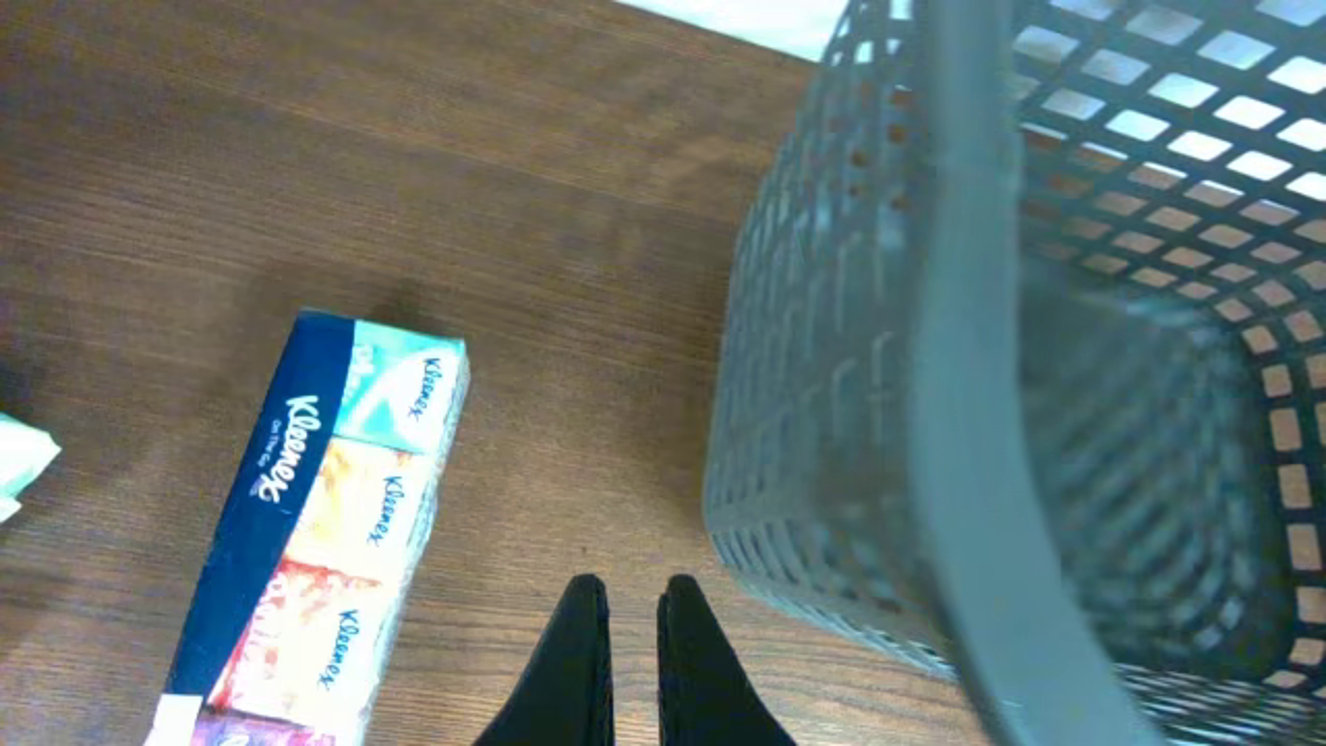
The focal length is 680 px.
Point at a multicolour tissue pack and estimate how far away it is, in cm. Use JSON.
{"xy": [324, 527], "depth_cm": 26.9}
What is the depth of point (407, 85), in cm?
39.8
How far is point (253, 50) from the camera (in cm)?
38.1
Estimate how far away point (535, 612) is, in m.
0.33
